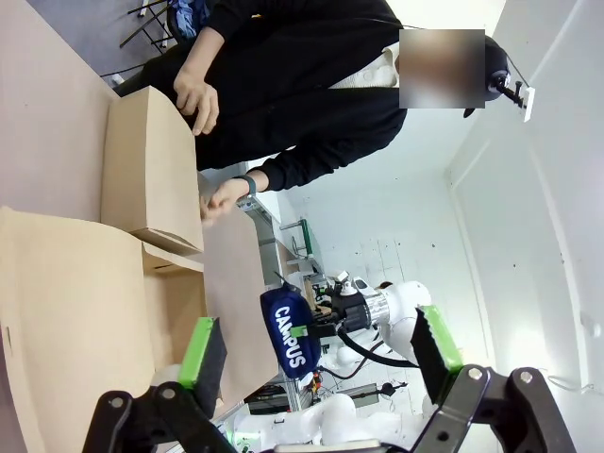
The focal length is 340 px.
From the camera's viewpoint, the closer of the navy pouch at x=288, y=326 and the surface at x=562, y=388 is the navy pouch at x=288, y=326.
The photo places the surface at x=44, y=33 at a depth of 32.3 cm.
Measured in 3D, the distance from the surface at x=19, y=179 to the navy pouch at x=288, y=326 is 59.5 cm.
The surface at x=277, y=399 has a depth from the camera of 232.5 cm.
For the surface at x=91, y=172 versus the surface at x=19, y=179, the deeper object is the surface at x=91, y=172.
